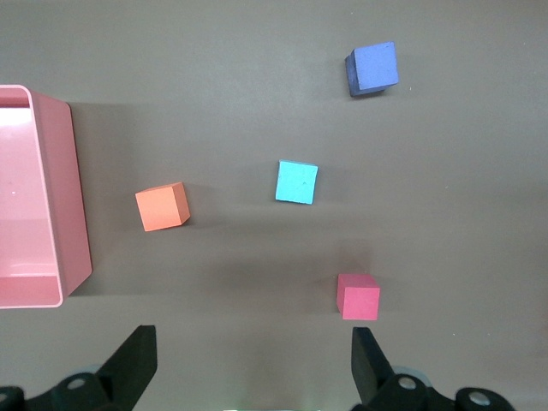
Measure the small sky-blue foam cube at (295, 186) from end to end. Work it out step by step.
Actual span ≈ 5.9 cm
Endpoints: (294, 201), (299, 163)
Span in pixels = sqrt((299 - 294)^2 + (201 - 163)^2) = 38 px
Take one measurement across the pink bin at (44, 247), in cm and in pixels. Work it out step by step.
Actual span ≈ 31.4 cm
Endpoints: (45, 96), (45, 306)
Span in pixels = 306 - 96 = 210 px
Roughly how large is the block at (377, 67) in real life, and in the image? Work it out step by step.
Actual span ≈ 7.4 cm
Endpoints: (347, 73), (397, 64)
Span in pixels = sqrt((397 - 347)^2 + (73 - 64)^2) = 51 px
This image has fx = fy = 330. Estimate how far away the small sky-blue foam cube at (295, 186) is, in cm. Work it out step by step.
Depth = focal length * actual span / span in pixels = 330 * 5.9 / 38 = 51.2 cm
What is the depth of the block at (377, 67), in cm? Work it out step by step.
Depth = focal length * actual span / span in pixels = 330 * 7.4 / 51 = 47.9 cm
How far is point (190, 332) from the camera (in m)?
0.62
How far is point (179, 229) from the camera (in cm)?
58.4
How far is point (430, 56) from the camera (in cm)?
53.0
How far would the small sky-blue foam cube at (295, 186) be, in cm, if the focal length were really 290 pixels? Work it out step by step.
Depth = focal length * actual span / span in pixels = 290 * 5.9 / 38 = 45.0 cm
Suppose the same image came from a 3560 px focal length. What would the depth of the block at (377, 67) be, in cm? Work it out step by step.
Depth = focal length * actual span / span in pixels = 3560 * 7.4 / 51 = 516.5 cm
